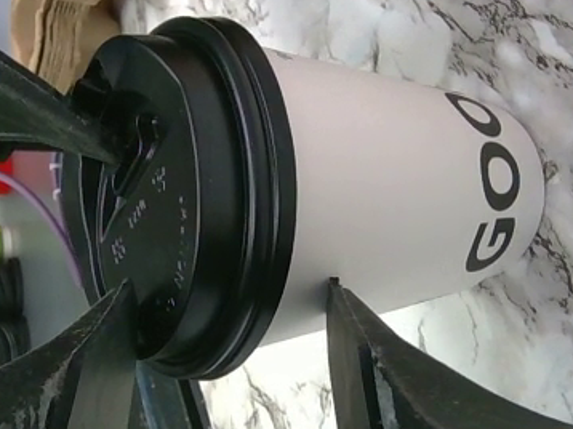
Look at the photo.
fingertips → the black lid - 0.033 meters
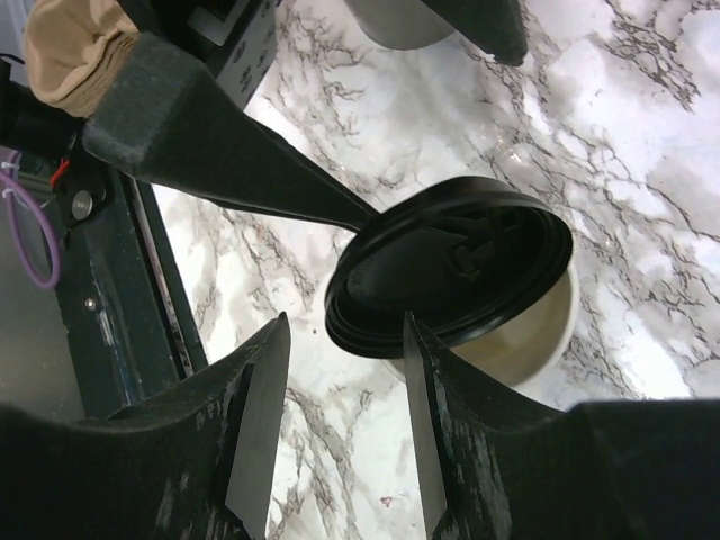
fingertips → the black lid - 0.052 meters
